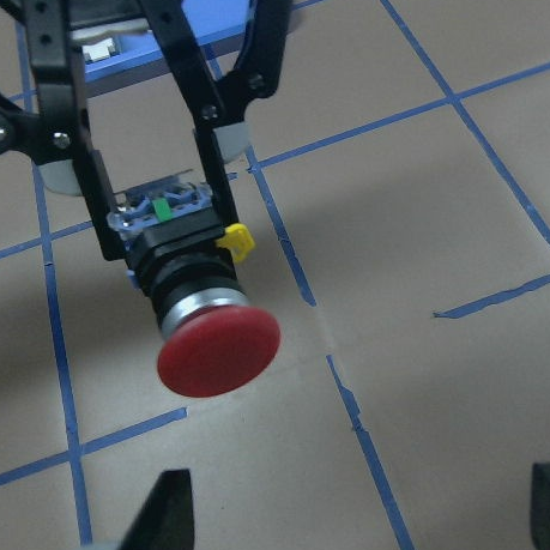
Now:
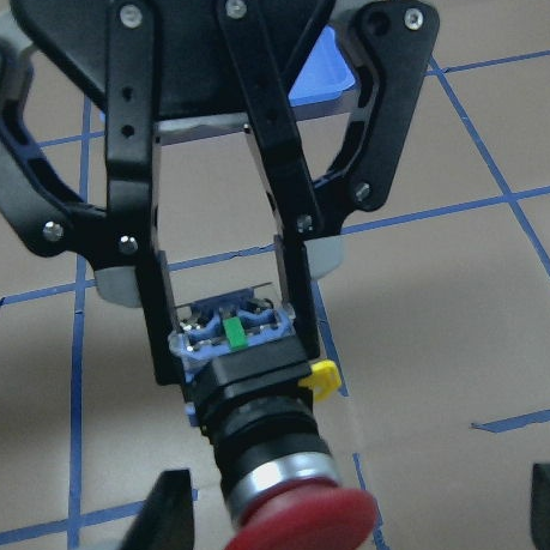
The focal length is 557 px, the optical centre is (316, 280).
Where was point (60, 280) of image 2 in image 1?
[25, 237]
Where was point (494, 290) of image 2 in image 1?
[444, 189]
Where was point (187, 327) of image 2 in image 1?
[123, 209]
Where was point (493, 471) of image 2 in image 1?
[456, 352]
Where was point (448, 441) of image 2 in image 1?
[413, 332]
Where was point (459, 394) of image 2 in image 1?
[419, 289]
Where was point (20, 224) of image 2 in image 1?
moved
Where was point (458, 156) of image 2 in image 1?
[399, 65]
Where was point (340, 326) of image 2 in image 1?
[302, 242]
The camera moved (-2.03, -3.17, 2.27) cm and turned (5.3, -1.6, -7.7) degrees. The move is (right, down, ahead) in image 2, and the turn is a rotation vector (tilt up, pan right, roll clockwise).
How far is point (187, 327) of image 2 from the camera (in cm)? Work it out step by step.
In image 1: (123, 209)
Lens distortion: small
Corrected for the turn = (123, 209) rotated by (-5.3, 1.6, 7.7) degrees = (150, 237)
Disparity in y = 237 - 327 = -90 px
Pixels from centre = 237 - 280 = -43 px
Depth = (focal length * move down - pixels from centre * move ahead) / disparity = (557 * (-3.17) - (-43) * 2.27) / (-90) = (-1765.69 - (-97.61)) / (-90) = -1668.08 / (-90) = 18.5 cm
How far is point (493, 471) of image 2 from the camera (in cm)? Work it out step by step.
In image 1: (456, 352)
Lens distortion: small
Corrected for the turn = (456, 352) rotated by (-5.3, 1.6, 7.7) degrees = (461, 426)
Disparity in y = 426 - 471 = -45 px
Pixels from centre = 426 - 280 = 146 px
Depth = (focal length * move down - pixels from centre * move ahead) / disparity = (557 * (-3.17) - 146 * 2.27) / (-45) = (-1765.69 - 331.42) / (-45) = -2097.11 / (-45) = 46.6 cm
